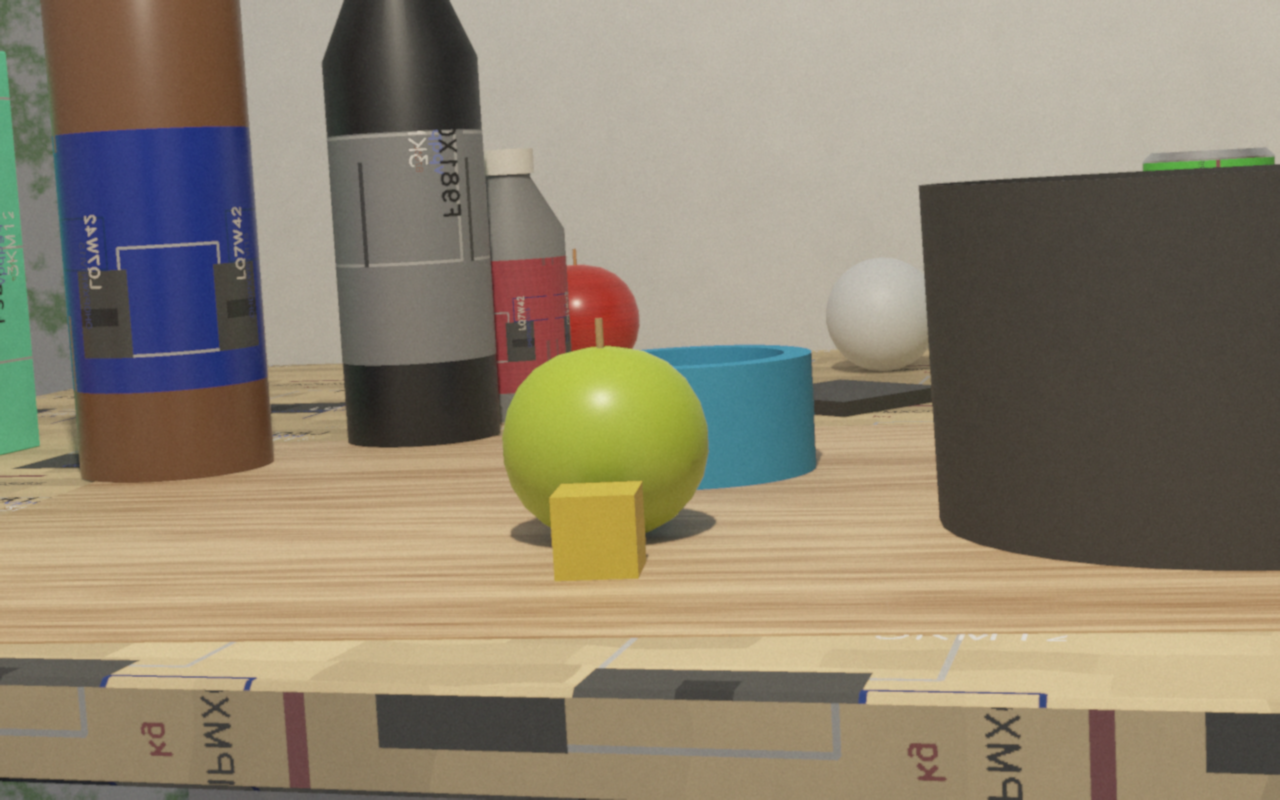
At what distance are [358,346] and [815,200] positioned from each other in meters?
0.473

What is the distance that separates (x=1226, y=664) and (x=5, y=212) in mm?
724

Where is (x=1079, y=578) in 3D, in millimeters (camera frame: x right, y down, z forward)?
(128, 52, 568)

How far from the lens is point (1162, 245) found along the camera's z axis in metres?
0.560

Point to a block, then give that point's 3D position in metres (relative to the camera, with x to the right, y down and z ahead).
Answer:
[598, 531], at (-0.013, 0.040, 0.600)

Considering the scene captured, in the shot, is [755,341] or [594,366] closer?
[594,366]

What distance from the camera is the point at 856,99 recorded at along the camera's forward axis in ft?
4.294

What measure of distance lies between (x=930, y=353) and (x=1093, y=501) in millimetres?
98

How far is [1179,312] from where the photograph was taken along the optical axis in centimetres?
56.1

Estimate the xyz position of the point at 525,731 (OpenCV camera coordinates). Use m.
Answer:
(-0.028, 0.082, 0.481)

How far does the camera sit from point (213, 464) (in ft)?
2.861

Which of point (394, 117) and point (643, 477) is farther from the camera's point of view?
point (394, 117)

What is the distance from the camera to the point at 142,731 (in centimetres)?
51.0

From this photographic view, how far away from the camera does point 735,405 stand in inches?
30.05

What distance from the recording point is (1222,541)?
0.566 m

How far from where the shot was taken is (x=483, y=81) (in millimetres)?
1377

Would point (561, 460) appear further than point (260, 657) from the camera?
Yes

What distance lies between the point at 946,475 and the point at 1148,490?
0.290ft
